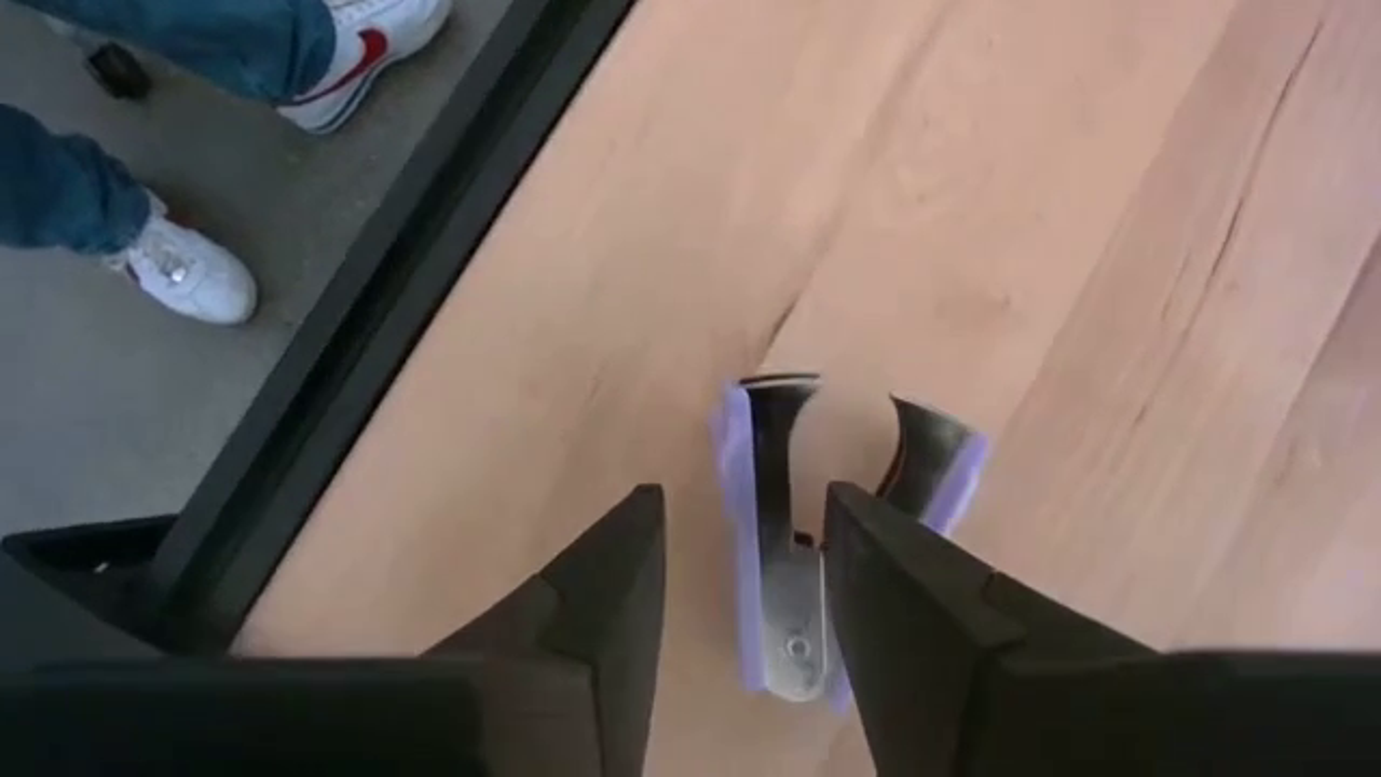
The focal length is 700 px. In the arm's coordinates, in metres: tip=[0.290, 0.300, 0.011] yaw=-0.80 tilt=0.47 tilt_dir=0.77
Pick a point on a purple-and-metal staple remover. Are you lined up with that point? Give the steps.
Purple-and-metal staple remover: at (788, 538)
Spot straight below the gripper: (749, 511)
Gap right in the image ≈ 0.007 m
Gap up in the image ≈ -0.004 m
Image right, in the arm's axes = (cos(yaw), sin(yaw)) = (cos(-0.80), sin(-0.80)) = (0.697, -0.717)
Image up, in the arm's axes = (-sin(yaw), cos(yaw)) = (0.717, 0.697)
Move = gap right × image right + gap up × image up = 0.007 × (0.697, -0.717) + (-0.004) × (0.717, 0.697) = (0.002, -0.008) m
Goal = tip + move = (0.290, 0.300) + (0.002, -0.008) = (0.292, 0.292) m
Length of the move = √(0.002² + (-0.008)²) = 0.008 m
Lined up (within 0.02 m)? 0.008 < 0.02, so yes
